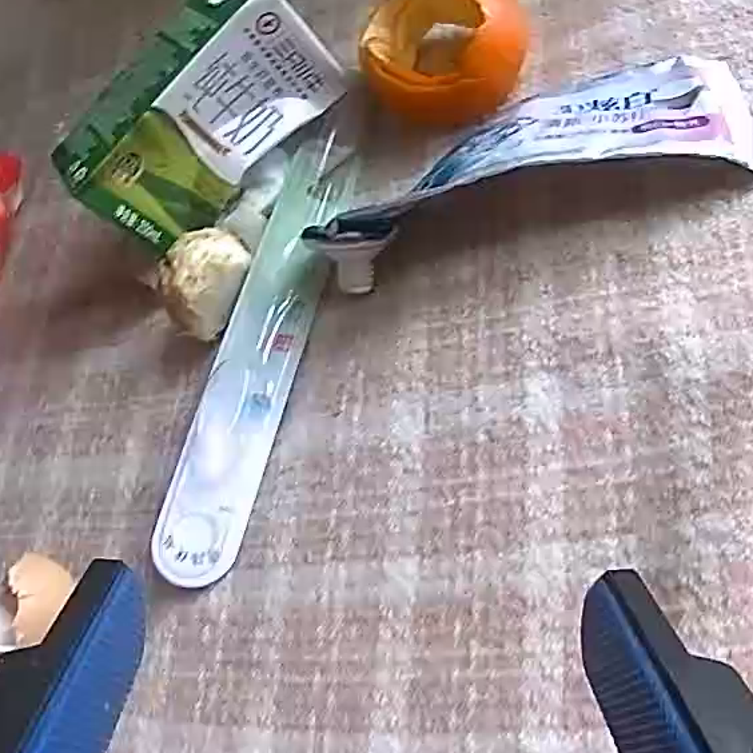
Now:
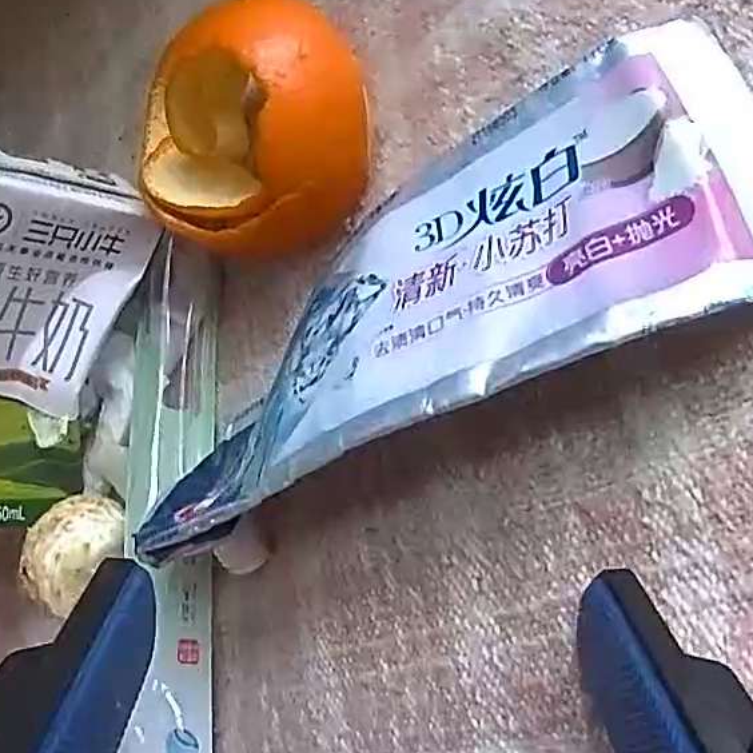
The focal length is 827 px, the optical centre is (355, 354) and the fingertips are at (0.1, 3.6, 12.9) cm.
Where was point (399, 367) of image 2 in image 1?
[549, 144]
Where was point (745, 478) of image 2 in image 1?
[709, 247]
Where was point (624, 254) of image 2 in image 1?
[672, 128]
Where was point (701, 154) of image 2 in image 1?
[715, 105]
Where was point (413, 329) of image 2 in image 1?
[557, 134]
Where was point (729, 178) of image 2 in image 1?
[726, 118]
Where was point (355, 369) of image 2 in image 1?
[521, 142]
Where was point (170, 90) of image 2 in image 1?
[401, 6]
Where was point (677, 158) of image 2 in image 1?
[703, 103]
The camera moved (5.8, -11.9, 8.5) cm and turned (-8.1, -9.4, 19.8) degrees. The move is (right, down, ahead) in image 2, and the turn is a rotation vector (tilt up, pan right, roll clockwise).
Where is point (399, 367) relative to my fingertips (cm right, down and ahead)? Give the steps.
Same point in image 1: (549, 144)
Lens distortion: small
Corrected for the turn = (549, 144) rotated by (8.1, 9.4, -19.8) degrees = (597, -82)
Shift in y = -82 − 367 = -449 px
Pixels from centre = -82 − 354 = -436 px
Depth = (focal length × move down − pixels from centre × move ahead) / shift = (827 × (-11.9) − (-436) × 8.5) / (-449) = (-9841.3 − (-3706)) / (-449) = -6135.3 / (-449) = 13.7 cm
Right of the camera = (x − centre x) × depth / focal length = (399 − 355) × 13.7 / 827 = 0.7 cm
Down from the camera = (y − centre y) × depth / focal length = (367 − 354) × 13.7 / 827 = 0.2 cm
From the fingertips = (right, down, depth) − fingertips = (0.7, 0.2, 13.7) − (0.1, 3.6, 12.9) = (0.6, -3.4, 0.8) cm
Is that point where the fingertips would close? no
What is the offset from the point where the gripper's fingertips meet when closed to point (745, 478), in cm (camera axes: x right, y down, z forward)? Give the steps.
Same point in image 1: (709, 247)
Lens distortion: too large to triangulate
Depth ≈ 11.4 cm
Right of the camera ≈ 5.9 cm
Down from the camera ≈ 1.9 cm
From the fingertips = (right, down, depth) − fingertips = (5.9, 1.9, 11.4) − (0.1, 3.6, 12.9) = (5.8, -1.7, -1.5) cm
Is that point where the fingertips would close? no
